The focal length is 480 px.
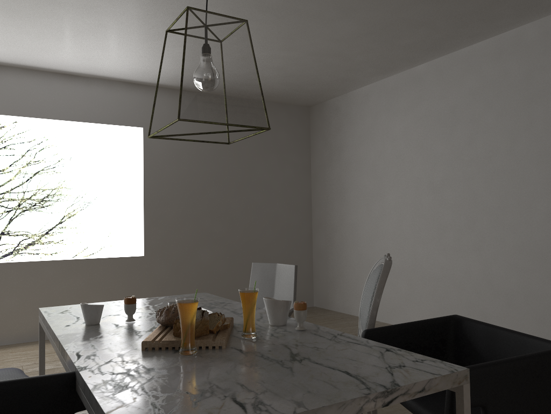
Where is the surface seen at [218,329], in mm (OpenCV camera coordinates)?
(-190, 408, 1596)

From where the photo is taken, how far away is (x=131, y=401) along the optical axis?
3.44ft

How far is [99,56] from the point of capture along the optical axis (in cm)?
392

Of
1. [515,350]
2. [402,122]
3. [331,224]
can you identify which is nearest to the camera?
[515,350]

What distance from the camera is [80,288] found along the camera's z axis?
4345 millimetres

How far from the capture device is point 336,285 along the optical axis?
208 inches

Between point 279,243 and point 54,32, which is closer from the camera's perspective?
point 54,32

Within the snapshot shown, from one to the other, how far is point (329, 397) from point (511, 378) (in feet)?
2.03

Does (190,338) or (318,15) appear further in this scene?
(318,15)

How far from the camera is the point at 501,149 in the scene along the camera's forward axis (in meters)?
3.59

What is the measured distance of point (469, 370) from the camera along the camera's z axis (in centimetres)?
125

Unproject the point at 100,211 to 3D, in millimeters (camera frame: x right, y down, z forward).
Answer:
(-1776, 41, 4853)

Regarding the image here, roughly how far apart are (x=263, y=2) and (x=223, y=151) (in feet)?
7.44

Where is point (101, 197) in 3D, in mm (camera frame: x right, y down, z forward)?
(-1769, -101, 4863)

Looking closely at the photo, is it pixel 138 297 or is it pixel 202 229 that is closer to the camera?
pixel 138 297

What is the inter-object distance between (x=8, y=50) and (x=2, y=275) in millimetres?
1841

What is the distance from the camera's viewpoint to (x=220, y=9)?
3.11 meters

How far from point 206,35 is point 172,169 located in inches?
137

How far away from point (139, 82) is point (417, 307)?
337 cm

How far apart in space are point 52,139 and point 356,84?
306 cm

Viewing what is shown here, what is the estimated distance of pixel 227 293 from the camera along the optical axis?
5091mm

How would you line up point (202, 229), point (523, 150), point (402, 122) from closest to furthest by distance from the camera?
point (523, 150)
point (402, 122)
point (202, 229)

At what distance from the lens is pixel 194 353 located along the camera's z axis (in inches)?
55.8
